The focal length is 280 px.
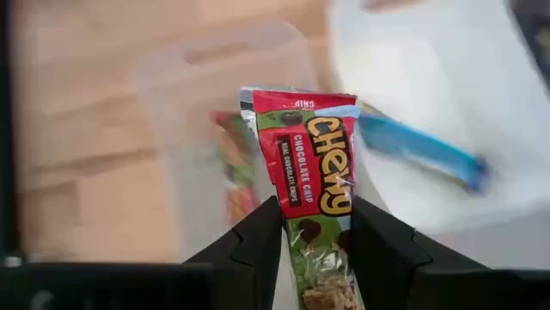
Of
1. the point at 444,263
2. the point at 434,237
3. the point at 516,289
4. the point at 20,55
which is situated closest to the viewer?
the point at 516,289

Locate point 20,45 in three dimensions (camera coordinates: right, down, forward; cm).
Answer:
(-27.8, -12.2, 29.9)

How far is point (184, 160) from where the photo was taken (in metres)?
0.27

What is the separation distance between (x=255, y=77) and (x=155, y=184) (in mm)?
149

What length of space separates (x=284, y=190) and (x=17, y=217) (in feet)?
1.01

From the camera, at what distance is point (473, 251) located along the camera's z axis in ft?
0.85

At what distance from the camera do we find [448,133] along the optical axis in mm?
275

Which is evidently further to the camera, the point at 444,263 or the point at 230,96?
the point at 230,96

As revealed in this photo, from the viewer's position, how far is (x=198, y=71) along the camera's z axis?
0.30 metres

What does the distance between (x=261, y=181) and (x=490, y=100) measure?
9.56 inches

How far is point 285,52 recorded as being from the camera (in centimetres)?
30.6

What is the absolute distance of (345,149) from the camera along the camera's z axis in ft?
0.28

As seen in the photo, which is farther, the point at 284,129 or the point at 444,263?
the point at 284,129

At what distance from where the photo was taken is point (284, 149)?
0.08 meters

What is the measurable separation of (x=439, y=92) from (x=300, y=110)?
0.26m

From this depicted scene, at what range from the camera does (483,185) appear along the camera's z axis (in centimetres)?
26.8

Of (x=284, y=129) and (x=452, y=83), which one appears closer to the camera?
(x=284, y=129)

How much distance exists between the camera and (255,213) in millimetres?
87

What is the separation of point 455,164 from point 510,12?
0.580 ft

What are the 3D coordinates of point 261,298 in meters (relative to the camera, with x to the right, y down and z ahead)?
(-0.004, 0.035, 0.069)

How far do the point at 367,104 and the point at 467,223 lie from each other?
0.489 feet

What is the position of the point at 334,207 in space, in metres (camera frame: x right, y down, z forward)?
(0.017, 0.015, 0.084)

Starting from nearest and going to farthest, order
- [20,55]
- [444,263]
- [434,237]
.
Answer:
[444,263] → [434,237] → [20,55]
